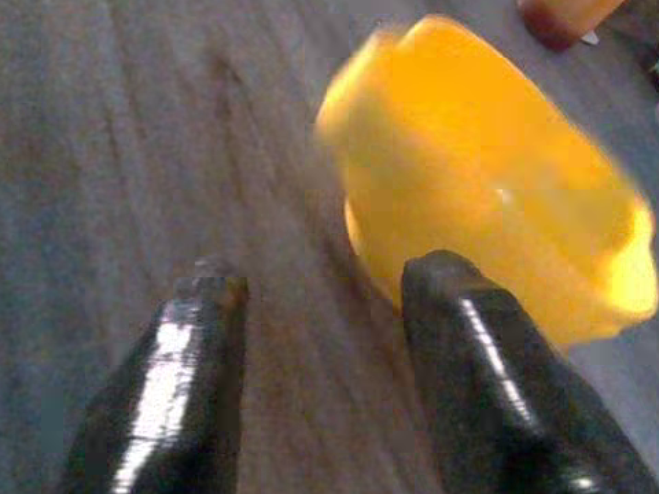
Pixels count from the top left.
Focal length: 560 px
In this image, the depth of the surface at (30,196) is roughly 0.135m.
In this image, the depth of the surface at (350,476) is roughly 0.141m.
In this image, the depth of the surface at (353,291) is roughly 0.176m.
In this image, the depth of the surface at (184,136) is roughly 0.174m.
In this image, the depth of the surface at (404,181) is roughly 0.151m.
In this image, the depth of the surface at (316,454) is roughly 0.140m.
